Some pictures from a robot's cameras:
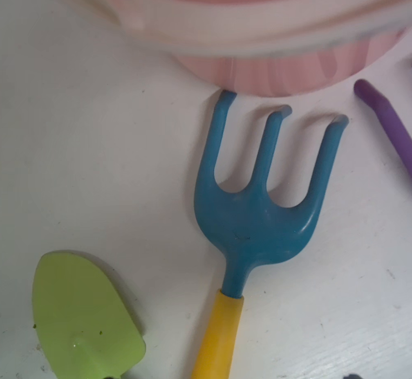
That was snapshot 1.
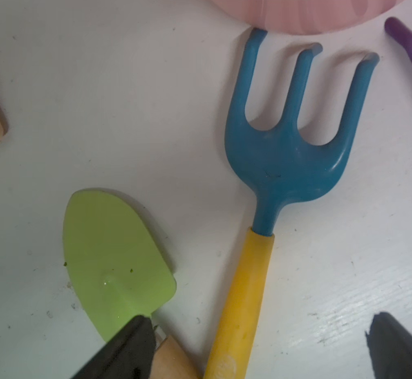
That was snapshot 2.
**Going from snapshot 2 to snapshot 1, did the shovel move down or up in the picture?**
down

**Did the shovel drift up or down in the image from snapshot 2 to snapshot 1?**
down

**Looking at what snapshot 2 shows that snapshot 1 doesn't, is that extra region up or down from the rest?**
down

